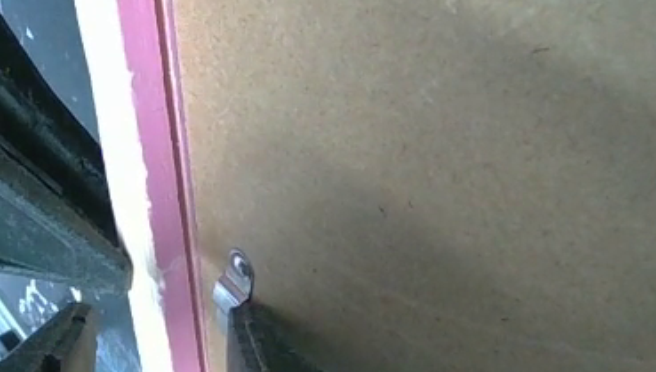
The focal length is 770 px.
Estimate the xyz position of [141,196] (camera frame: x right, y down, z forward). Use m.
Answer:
(-0.036, 0.002, 0.144)

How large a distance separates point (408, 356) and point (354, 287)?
0.043 feet

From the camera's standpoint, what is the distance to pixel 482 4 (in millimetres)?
84

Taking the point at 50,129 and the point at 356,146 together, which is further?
the point at 50,129

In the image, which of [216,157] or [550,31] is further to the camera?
[216,157]

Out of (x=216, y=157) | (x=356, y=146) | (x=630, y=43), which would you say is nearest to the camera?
(x=630, y=43)

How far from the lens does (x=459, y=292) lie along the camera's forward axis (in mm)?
105

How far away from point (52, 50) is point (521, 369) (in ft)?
0.483

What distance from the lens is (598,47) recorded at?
7.8 cm

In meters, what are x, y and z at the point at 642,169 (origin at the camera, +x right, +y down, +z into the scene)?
(0.030, -0.001, 0.080)

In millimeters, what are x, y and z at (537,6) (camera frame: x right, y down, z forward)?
(20, -17, 80)

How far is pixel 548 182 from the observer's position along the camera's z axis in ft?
0.287

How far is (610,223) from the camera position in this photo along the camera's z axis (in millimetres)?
85

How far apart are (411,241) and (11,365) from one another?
57 millimetres

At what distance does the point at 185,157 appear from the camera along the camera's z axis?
14.1cm

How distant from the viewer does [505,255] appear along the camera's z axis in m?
0.096

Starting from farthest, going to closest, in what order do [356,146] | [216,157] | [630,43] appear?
[216,157]
[356,146]
[630,43]

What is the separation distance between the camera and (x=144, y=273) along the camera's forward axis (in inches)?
6.15

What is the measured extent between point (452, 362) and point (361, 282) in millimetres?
18

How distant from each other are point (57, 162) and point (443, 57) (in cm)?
9.2

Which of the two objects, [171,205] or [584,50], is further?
[171,205]

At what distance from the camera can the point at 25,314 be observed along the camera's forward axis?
34.9cm

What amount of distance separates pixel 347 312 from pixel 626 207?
0.175 ft
